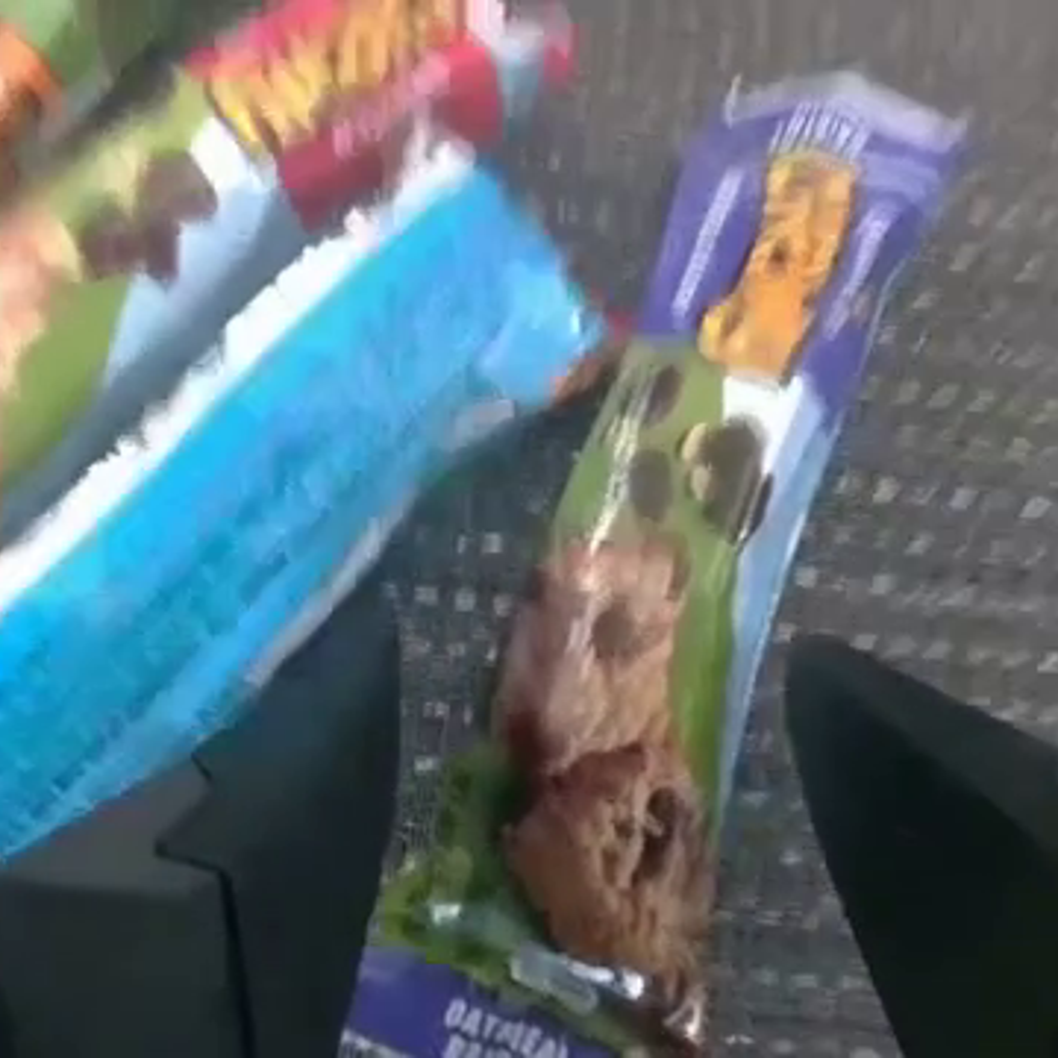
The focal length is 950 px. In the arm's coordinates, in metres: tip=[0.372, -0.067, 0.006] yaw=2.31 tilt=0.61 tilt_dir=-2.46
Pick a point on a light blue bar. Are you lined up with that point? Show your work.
Light blue bar: pixel (171, 574)
Spot straight below the gripper: (610, 688)
Error right in the image ≈ -0.046 m
Error up in the image ≈ 0.010 m
Image right, in the arm's axes = (cos(yaw), sin(yaw)) = (cos(2.31), sin(2.31)) = (-0.674, 0.739)
Image up, in the arm's axes = (-sin(yaw), cos(yaw)) = (-0.739, -0.674)
Move = error right × image right + error up × image up = -0.046 × (-0.674, 0.739) + 0.010 × (-0.739, -0.674) = (0.024, -0.041) m
Target = tip + move = (0.372, -0.067) + (0.024, -0.041) = (0.396, -0.108) m
Length of the move = √(0.024² + (-0.041)²) = 0.048 m
Lined up (within 0.02 m)? 0.048 ≥ 0.02, so no
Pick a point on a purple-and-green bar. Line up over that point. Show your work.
Purple-and-green bar: pixel (683, 559)
Spot straight below the gripper: (610, 688)
Error right in the image ≈ 0.006 m
Error up in the image ≈ 0.013 m
Image right, in the arm's axes = (cos(yaw), sin(yaw)) = (cos(2.31), sin(2.31)) = (-0.674, 0.739)
Image up, in the arm's axes = (-sin(yaw), cos(yaw)) = (-0.739, -0.674)
Move = error right × image right + error up × image up = 0.006 × (-0.674, 0.739) + 0.013 × (-0.739, -0.674) = (-0.014, -0.004) m
Target = tip + move = (0.372, -0.067) + (-0.014, -0.004) = (0.358, -0.071) m
Length of the move = √((-0.014)² + (-0.004)²) = 0.015 m
Lined up to begin with (within 0.02 m)? 0.015 < 0.02, so yes
